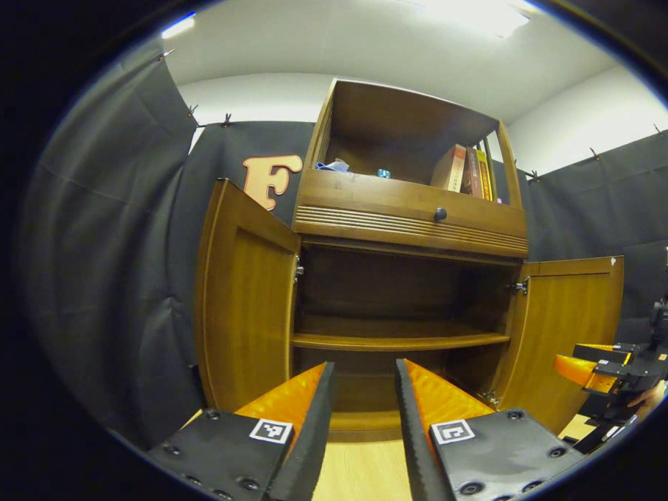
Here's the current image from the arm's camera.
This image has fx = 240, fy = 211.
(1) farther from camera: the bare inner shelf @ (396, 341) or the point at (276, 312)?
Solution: The bare inner shelf @ (396, 341)
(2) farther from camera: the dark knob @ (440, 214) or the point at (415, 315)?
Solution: The point at (415, 315)
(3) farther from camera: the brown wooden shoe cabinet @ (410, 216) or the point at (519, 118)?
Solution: The point at (519, 118)
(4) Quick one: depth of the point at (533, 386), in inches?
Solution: 12 inches
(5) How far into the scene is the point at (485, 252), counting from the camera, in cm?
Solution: 44 centimetres
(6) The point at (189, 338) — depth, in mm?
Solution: 846 millimetres
